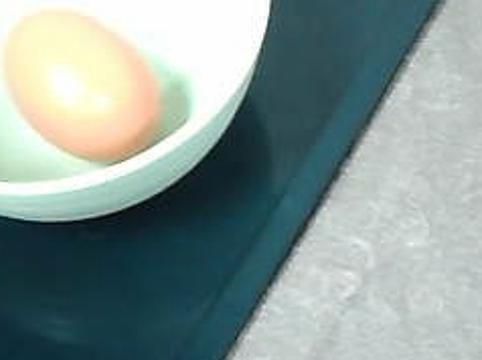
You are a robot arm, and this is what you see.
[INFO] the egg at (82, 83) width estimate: 0.042 metres
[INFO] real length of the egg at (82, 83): 0.059 metres
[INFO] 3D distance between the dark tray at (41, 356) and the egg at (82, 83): 0.088 metres
